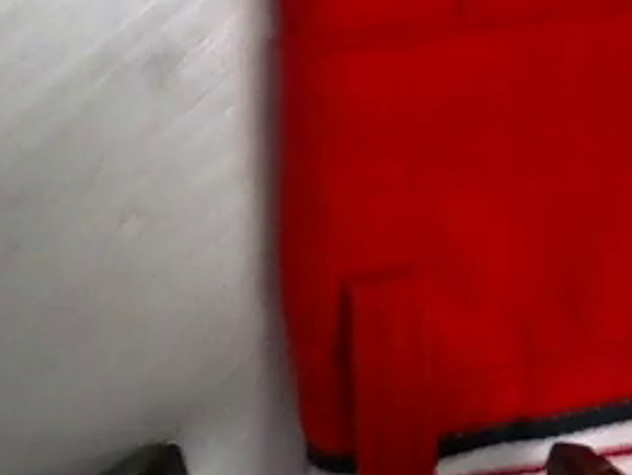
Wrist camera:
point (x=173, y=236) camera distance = 0.128 m
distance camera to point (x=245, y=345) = 0.145 m
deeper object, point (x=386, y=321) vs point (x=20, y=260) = Point (x=386, y=321)
